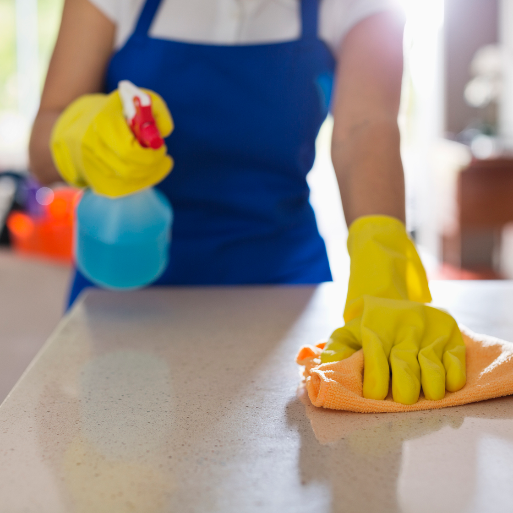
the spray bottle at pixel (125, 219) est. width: 115 millimetres.
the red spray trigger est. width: 26 millimetres.
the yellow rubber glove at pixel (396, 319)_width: 118 millimetres.
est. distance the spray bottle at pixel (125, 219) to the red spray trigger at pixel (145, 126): 137 millimetres.
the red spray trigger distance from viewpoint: 975 millimetres.
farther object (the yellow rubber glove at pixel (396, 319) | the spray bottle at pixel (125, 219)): The spray bottle.
